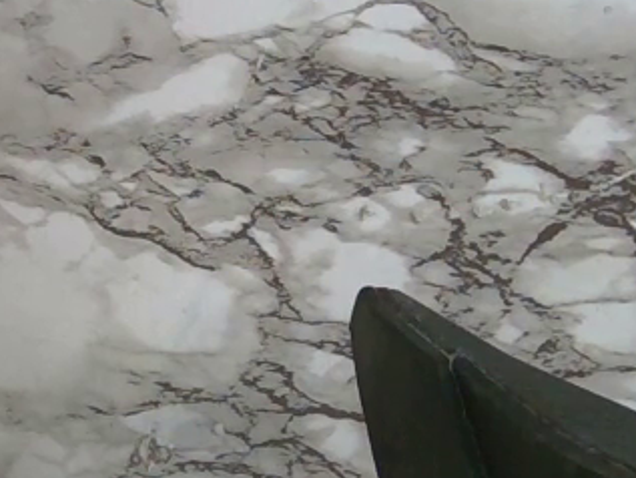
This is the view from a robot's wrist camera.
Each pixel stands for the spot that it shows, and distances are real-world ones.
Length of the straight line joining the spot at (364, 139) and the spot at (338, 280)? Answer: 4.0 cm.
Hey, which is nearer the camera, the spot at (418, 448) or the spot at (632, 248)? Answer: The spot at (418, 448).
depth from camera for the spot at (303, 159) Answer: 22.5 cm.
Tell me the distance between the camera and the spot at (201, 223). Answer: 21.6 cm.
